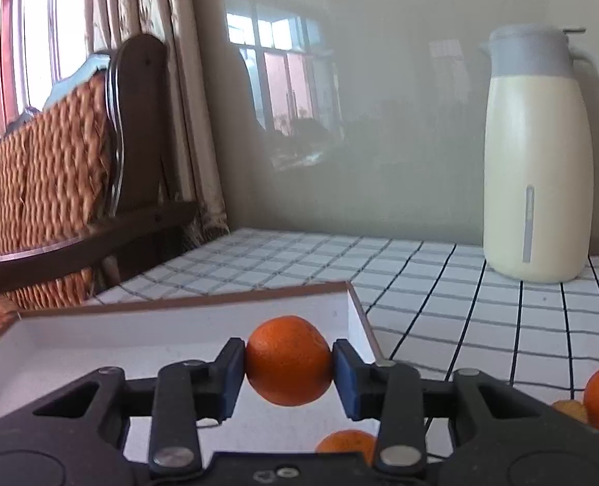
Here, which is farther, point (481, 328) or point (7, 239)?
point (7, 239)

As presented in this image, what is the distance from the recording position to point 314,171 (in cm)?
62.8

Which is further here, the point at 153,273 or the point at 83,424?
the point at 153,273

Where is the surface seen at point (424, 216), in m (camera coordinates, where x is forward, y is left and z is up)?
(0.548, -0.184, 0.039)

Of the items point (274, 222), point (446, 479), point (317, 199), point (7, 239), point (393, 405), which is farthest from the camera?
point (7, 239)

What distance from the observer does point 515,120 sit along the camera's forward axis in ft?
1.08

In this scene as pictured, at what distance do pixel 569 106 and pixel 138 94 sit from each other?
0.65 meters

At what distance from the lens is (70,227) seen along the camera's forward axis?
651mm

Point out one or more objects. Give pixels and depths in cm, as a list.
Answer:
- checked worktop (453,277): 40.3 cm
- thermos jug (538,174): 32.4 cm

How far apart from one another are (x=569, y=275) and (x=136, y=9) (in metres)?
0.87

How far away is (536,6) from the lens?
36.6 centimetres

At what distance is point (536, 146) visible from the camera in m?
0.32

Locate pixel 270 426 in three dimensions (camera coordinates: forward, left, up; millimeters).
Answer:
(222, 18, -115)

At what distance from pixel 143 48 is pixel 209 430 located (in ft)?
2.16

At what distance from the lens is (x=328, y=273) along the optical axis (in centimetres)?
45.8

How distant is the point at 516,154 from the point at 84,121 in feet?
2.33

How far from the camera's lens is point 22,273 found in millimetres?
414

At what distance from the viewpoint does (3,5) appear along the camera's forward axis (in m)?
1.28
